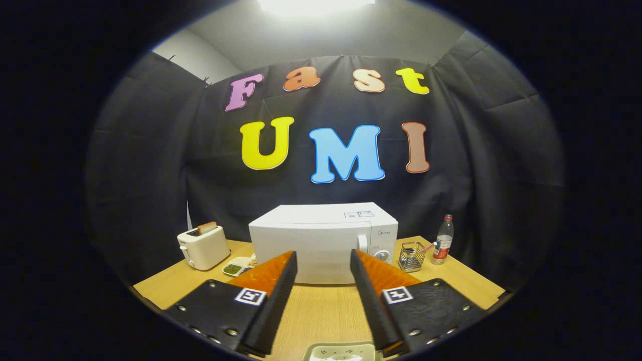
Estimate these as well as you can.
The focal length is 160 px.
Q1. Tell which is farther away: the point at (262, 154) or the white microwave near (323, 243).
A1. The point at (262, 154).

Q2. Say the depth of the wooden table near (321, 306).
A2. ~12 inches.

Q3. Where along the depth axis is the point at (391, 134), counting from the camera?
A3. ~28 inches.

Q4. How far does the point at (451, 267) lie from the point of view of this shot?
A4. ~15 inches.

